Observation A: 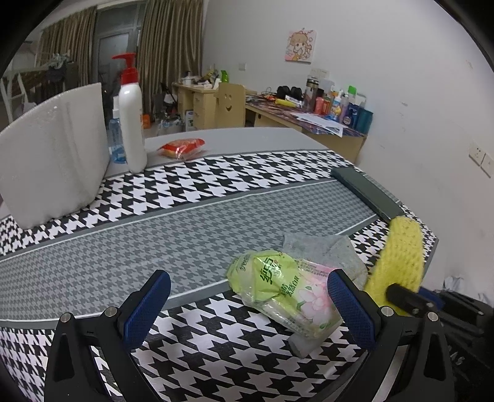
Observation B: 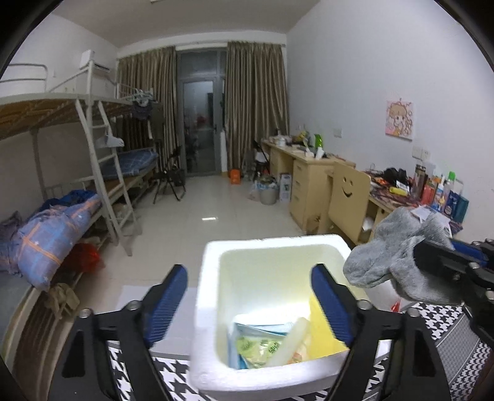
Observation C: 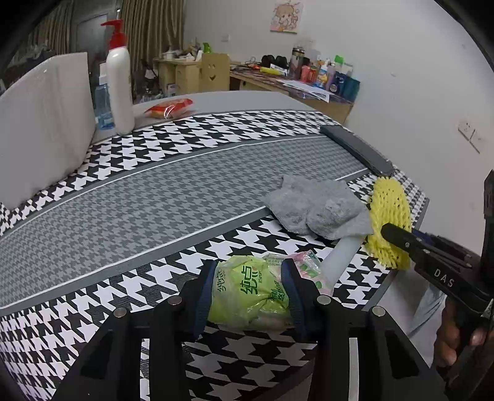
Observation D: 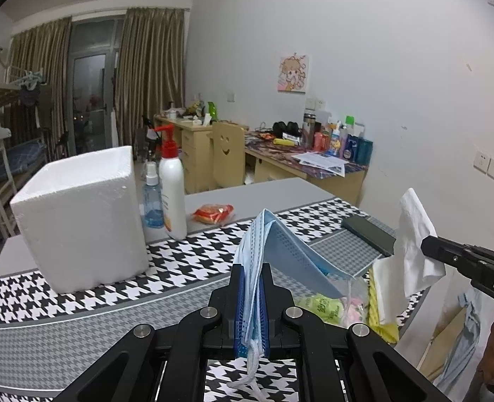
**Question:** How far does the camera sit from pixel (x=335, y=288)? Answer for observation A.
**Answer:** 9.5 cm

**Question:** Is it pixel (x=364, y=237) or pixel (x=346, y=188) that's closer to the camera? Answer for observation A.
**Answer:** pixel (x=364, y=237)

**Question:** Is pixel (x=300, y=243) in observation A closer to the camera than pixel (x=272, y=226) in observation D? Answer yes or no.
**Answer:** no

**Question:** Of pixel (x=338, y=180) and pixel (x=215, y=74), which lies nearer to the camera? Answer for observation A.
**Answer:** pixel (x=338, y=180)

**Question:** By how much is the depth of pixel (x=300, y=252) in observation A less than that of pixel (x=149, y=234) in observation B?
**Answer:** 163.2 cm

